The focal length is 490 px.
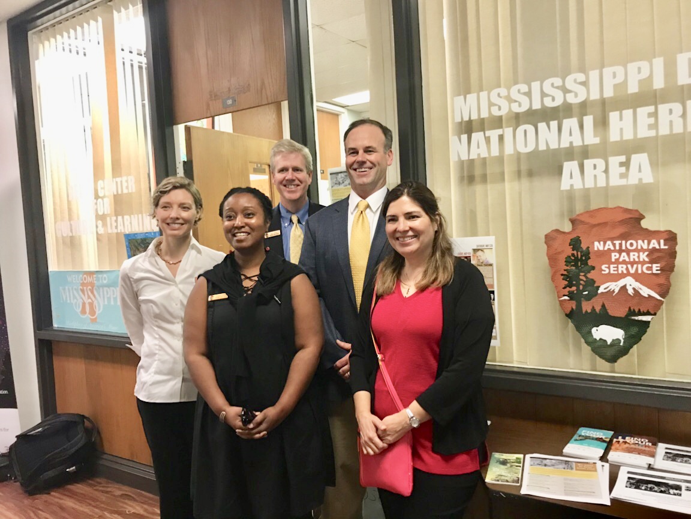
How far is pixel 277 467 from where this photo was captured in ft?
5.00

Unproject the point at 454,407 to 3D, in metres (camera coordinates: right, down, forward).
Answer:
(0.28, 0.38, 1.26)

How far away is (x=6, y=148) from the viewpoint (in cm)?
337

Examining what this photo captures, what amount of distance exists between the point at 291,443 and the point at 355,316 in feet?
1.44

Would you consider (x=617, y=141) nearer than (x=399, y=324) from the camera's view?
No

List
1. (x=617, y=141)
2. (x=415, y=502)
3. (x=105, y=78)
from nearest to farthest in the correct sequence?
(x=415, y=502), (x=617, y=141), (x=105, y=78)

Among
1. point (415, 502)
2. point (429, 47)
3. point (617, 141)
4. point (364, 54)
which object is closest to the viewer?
point (415, 502)

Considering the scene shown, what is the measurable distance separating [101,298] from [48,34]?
1.79m

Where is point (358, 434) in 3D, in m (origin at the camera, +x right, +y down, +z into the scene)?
(0.04, 0.49, 1.39)

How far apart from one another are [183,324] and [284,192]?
0.63m

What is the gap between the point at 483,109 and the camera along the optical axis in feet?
6.17

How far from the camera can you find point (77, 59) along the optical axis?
3119 millimetres

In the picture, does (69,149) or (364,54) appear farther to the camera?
(364,54)

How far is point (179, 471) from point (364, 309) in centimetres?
113

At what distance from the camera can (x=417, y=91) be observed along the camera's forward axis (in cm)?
202

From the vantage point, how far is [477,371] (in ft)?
4.20

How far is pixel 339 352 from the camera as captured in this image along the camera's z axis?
5.38 feet

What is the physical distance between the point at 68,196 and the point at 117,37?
3.48ft

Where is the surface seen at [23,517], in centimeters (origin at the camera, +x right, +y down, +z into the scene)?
(-169, 135, 258)

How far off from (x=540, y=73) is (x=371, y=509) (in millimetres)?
1960

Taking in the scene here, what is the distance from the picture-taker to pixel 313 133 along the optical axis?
7.85ft

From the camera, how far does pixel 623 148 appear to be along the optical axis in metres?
1.65
